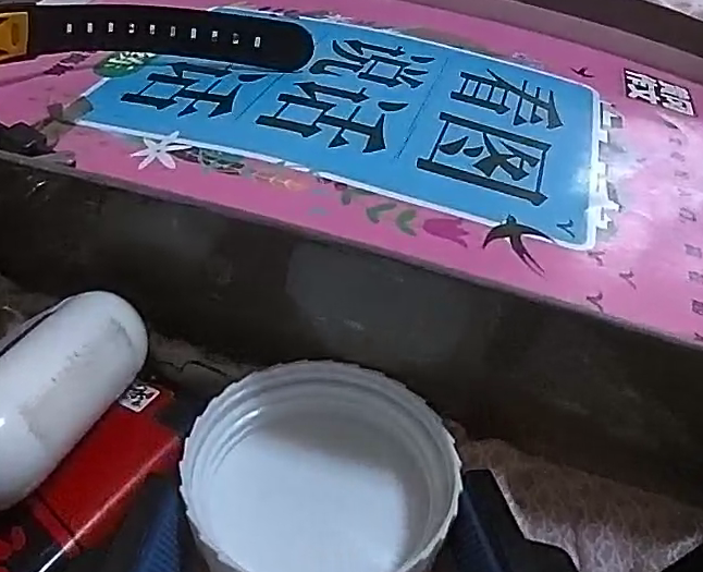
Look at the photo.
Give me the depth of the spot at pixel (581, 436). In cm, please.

about 12.5cm

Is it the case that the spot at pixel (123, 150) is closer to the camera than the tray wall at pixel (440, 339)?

no

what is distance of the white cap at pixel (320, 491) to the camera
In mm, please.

about 118mm

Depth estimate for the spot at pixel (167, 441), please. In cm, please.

about 12.1cm

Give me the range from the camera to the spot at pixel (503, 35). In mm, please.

about 278mm

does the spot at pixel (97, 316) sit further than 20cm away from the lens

no

